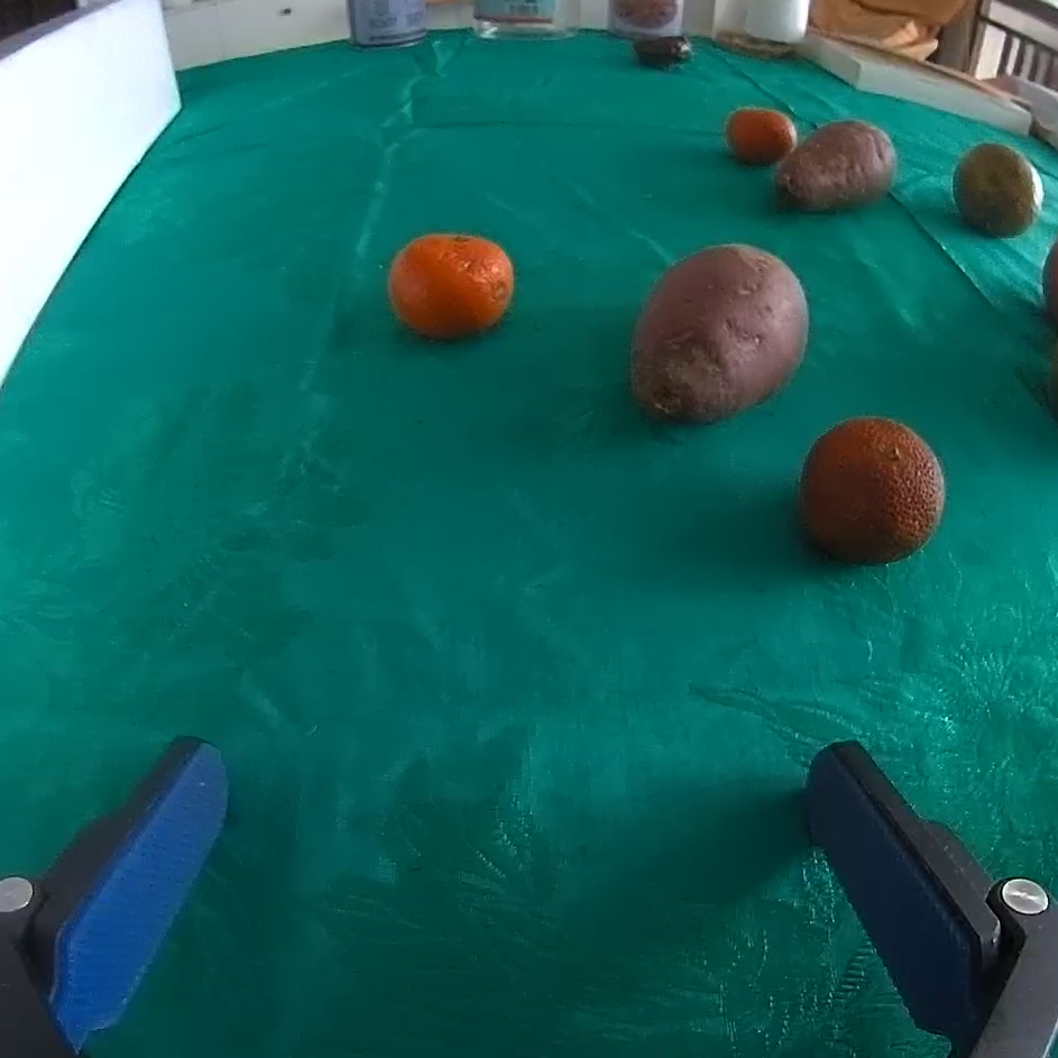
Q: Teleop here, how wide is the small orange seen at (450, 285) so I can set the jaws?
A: Approximately 1.3 inches.
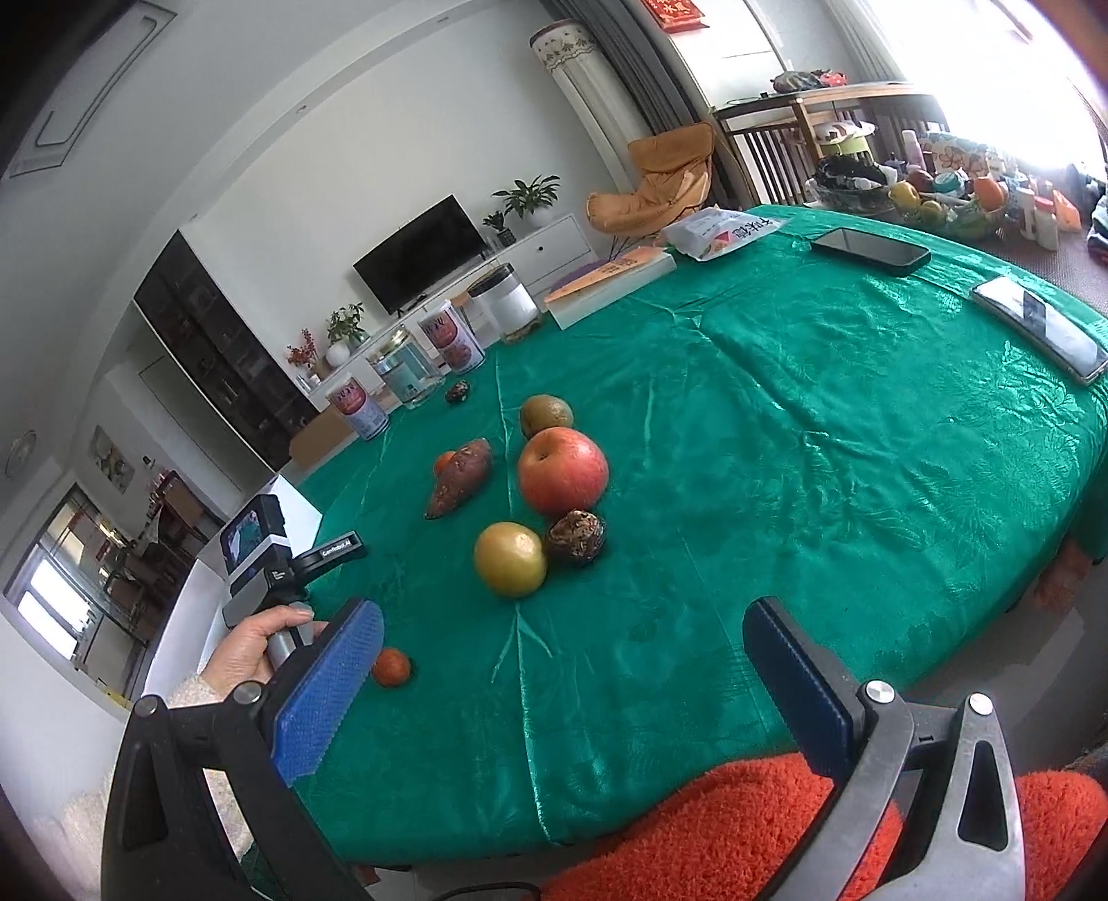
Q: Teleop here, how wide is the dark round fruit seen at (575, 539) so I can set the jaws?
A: Approximately 1.5 inches.
